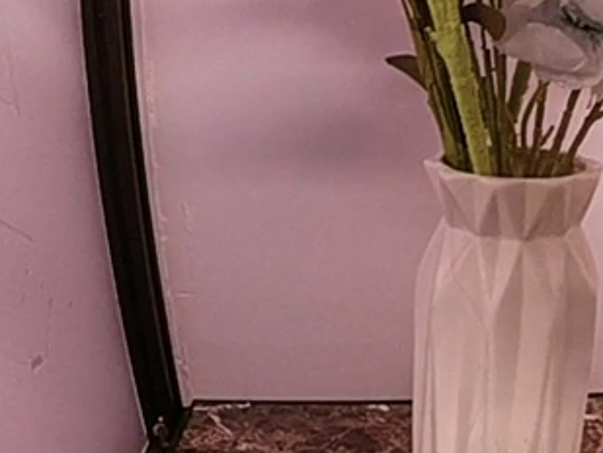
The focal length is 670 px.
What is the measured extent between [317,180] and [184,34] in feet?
0.493

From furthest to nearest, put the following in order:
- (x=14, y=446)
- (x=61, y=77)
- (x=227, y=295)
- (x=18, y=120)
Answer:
(x=227, y=295) → (x=61, y=77) → (x=18, y=120) → (x=14, y=446)

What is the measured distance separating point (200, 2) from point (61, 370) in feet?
0.911

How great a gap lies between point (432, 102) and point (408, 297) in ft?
0.935

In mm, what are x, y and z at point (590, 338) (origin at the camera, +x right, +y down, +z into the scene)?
(114, 44, 245)

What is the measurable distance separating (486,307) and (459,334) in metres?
0.017

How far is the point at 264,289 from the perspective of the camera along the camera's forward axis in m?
0.539

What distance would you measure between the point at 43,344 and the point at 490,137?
12.04 inches

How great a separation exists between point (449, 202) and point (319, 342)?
31.9 centimetres

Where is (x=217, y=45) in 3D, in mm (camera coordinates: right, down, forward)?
(-64, -134, 486)

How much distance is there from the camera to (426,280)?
0.874 feet

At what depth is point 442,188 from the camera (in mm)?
248

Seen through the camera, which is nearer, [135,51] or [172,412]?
[135,51]

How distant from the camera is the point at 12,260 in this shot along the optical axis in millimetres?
374

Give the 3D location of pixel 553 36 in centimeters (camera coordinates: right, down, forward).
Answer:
(8.3, -6.5, 20.7)

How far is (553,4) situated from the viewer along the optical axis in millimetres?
216

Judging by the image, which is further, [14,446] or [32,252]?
[32,252]

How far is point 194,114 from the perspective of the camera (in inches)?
19.85

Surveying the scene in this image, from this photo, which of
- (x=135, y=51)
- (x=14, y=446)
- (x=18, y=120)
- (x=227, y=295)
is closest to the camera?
(x=14, y=446)

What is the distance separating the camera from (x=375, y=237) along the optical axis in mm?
513

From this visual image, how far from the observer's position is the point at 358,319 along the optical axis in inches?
21.05

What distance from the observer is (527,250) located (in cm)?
23.6

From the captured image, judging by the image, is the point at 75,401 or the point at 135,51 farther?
the point at 135,51
